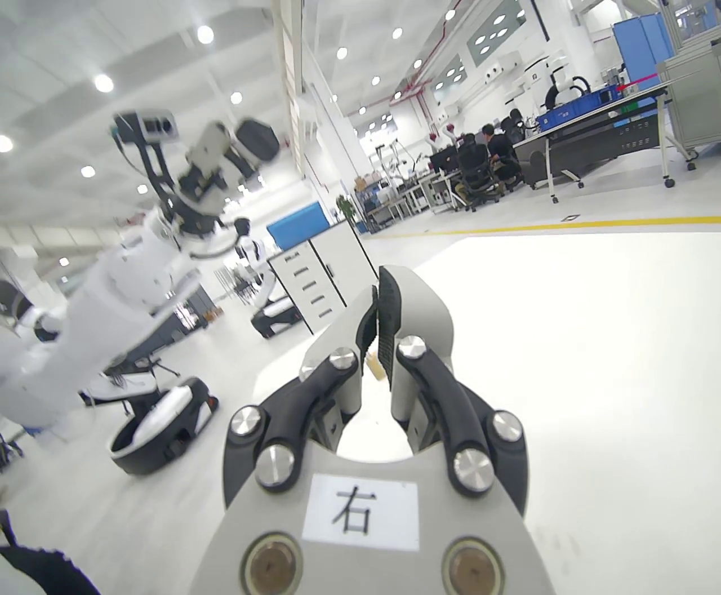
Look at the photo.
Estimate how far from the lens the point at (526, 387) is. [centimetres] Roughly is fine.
I'd say 27 centimetres.
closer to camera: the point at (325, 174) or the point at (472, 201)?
It's the point at (472, 201).
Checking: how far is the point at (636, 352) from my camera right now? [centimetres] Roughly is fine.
The point at (636, 352) sits about 24 centimetres away.
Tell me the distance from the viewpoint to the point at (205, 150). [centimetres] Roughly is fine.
31 centimetres, roughly.
